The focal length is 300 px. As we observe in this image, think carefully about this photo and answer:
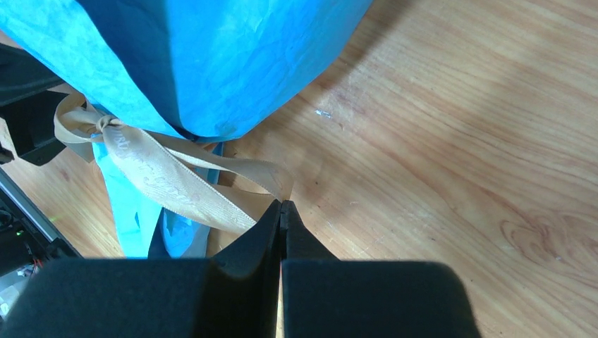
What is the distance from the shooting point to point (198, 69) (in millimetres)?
105

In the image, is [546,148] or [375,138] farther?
[375,138]

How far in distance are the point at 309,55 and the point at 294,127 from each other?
6.1 cm

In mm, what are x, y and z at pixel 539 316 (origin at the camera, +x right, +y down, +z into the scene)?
(113, 70, 140)

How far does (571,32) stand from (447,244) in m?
0.10

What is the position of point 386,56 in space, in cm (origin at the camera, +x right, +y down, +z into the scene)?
(4.1, -5.0, 13.7)

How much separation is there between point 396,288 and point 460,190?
126mm

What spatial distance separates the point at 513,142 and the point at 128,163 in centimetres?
17.3

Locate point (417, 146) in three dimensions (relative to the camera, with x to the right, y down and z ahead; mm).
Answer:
(57, -10, 143)

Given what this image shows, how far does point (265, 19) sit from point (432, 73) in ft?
0.26

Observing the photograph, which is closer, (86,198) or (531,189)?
(531,189)

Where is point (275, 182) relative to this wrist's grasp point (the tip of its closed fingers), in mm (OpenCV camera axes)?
(-5, -12, 9)

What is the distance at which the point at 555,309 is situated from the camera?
0.445 feet

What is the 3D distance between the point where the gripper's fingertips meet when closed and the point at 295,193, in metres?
0.04

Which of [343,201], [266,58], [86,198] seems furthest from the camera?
[86,198]

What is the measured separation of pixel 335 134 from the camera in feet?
0.53

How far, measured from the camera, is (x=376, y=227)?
0.17 m

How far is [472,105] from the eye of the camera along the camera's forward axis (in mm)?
127

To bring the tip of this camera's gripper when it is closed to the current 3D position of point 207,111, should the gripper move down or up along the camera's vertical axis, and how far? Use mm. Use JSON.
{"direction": "up", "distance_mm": 41}

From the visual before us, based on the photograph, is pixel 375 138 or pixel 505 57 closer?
pixel 505 57

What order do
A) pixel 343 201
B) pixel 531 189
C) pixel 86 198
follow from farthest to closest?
1. pixel 86 198
2. pixel 343 201
3. pixel 531 189

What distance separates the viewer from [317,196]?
18.0 centimetres

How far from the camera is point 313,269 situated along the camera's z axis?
0.03 metres

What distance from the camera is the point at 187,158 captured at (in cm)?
14.1

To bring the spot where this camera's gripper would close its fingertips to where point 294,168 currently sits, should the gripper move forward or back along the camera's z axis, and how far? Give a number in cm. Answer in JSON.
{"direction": "forward", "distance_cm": 3.3}

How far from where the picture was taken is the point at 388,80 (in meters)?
0.14

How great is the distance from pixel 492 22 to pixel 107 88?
0.15 metres
